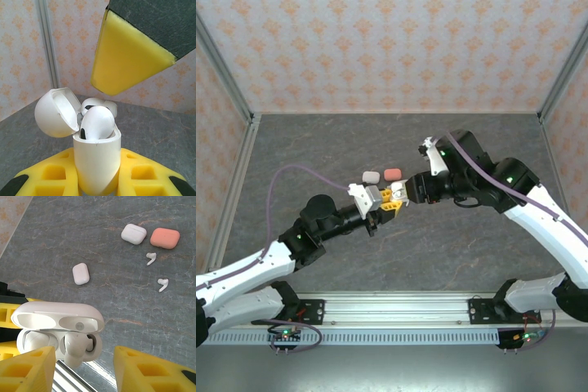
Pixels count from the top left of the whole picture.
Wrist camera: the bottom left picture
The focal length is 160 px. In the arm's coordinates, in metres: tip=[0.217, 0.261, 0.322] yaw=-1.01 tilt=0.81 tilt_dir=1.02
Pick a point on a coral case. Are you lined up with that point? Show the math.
Coral case: at (165, 237)
Where the gripper would land, going straight down: (98, 349)
Gap right in the image ≈ 0.077 m
Gap up in the image ≈ 0.228 m
Image right, in the arm's axes = (cos(yaw), sin(yaw)) = (cos(-1.01), sin(-1.01)) = (0.532, -0.847)
Image up, in the arm's axes = (-sin(yaw), cos(yaw)) = (0.847, 0.532)
Move = gap right * image right + gap up * image up = 0.077 * (0.532, -0.847) + 0.228 * (0.847, 0.532) = (0.234, 0.056) m
Target = tip + move = (0.217, 0.261) + (0.234, 0.056) = (0.451, 0.317) m
Length of the move = sqrt(0.234^2 + 0.056^2) = 0.241 m
Lined up (within 0.02 m)? 0.241 >= 0.02, so no
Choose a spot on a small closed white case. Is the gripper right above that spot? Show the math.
Small closed white case: at (81, 273)
Where the gripper would land, going straight down: (98, 349)
Gap right in the image ≈ -0.140 m
Gap up in the image ≈ 0.173 m
Image right, in the arm's axes = (cos(yaw), sin(yaw)) = (cos(-1.01), sin(-1.01)) = (0.532, -0.847)
Image up, in the arm's axes = (-sin(yaw), cos(yaw)) = (0.847, 0.532)
Move = gap right * image right + gap up * image up = -0.140 * (0.532, -0.847) + 0.173 * (0.847, 0.532) = (0.072, 0.211) m
Target = tip + move = (0.217, 0.261) + (0.072, 0.211) = (0.289, 0.472) m
Length of the move = sqrt(0.072^2 + 0.211^2) = 0.223 m
Lined up (within 0.02 m)? 0.223 >= 0.02, so no
